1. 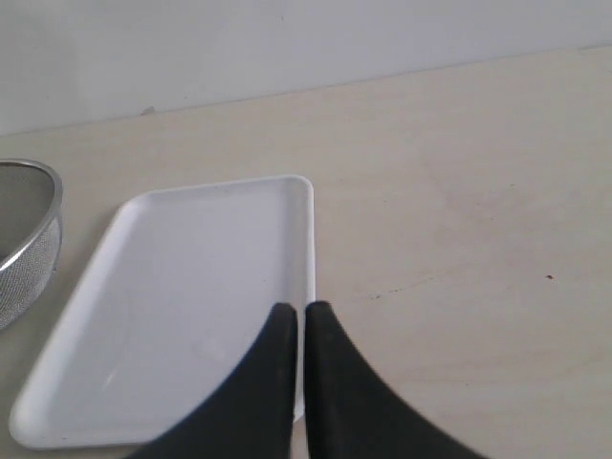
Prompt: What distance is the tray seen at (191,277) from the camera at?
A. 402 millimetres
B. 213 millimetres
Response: A.

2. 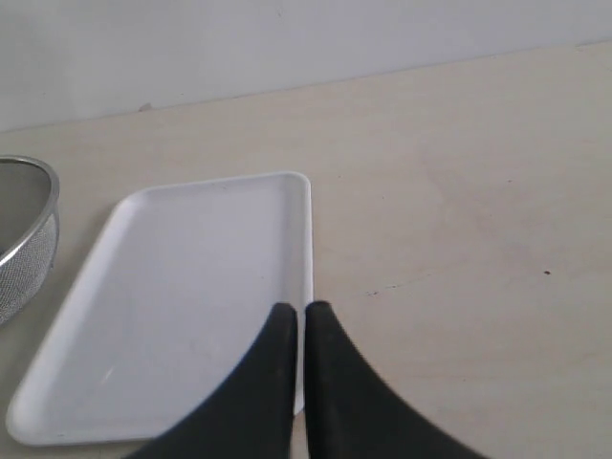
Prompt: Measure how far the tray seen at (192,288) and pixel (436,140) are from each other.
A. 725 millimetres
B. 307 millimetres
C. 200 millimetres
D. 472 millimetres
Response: B.

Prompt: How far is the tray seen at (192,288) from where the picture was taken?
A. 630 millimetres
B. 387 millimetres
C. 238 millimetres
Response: B.

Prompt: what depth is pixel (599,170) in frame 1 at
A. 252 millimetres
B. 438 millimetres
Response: B.

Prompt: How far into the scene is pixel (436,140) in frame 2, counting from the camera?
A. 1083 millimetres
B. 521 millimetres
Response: B.

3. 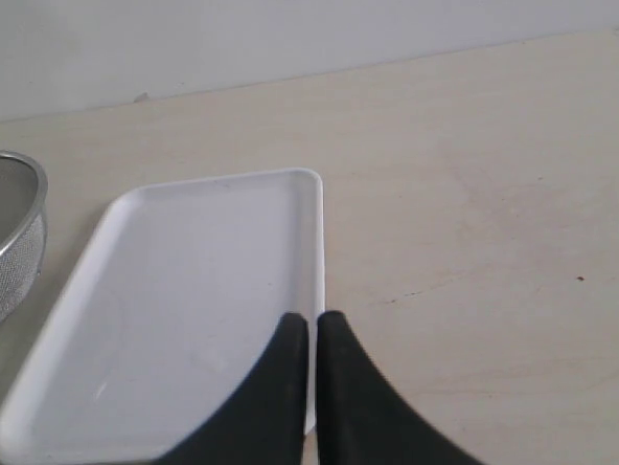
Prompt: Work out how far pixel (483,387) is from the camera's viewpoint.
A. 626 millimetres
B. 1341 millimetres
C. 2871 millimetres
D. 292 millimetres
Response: D.

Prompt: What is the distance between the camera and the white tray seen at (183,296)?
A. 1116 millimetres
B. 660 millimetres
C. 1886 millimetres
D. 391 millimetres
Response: D.

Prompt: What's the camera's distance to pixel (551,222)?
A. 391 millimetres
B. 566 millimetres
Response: A.

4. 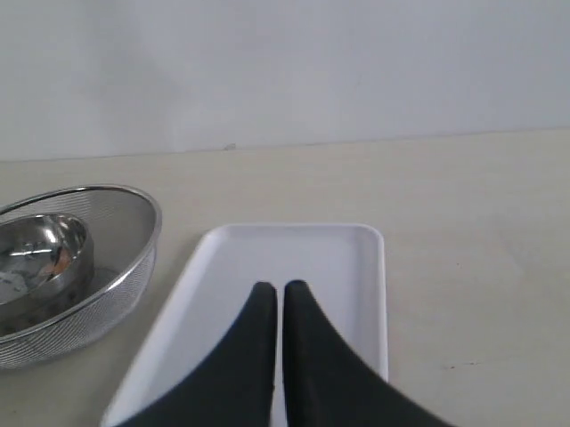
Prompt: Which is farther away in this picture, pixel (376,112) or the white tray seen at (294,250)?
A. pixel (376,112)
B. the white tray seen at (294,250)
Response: A.

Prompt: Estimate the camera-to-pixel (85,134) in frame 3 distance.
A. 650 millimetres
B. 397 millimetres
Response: A.

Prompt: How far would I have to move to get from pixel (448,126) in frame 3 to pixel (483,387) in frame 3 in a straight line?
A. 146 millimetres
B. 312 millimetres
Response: B.

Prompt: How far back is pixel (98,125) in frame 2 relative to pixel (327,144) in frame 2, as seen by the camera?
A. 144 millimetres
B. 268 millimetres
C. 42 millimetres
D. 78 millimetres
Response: A.

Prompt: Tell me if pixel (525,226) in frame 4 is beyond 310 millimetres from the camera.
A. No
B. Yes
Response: B.

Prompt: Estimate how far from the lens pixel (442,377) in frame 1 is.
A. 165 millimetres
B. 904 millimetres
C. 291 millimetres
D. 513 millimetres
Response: C.

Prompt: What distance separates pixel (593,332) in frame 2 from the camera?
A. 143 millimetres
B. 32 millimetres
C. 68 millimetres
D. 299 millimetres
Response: D.

